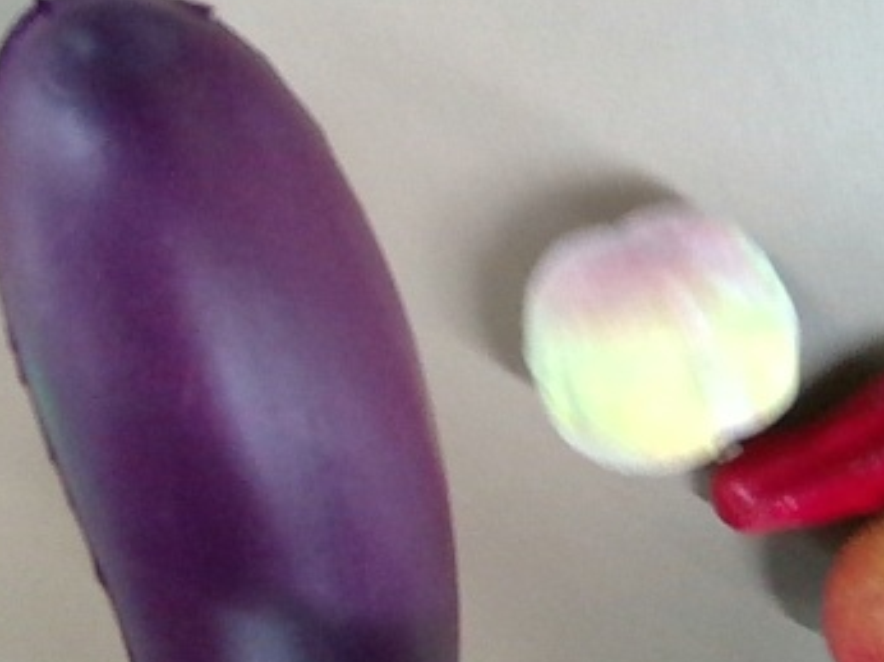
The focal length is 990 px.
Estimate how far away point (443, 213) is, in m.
0.33
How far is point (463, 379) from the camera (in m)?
0.35
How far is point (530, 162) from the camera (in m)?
0.32
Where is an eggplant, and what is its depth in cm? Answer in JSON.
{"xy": [213, 346], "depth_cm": 8.8}
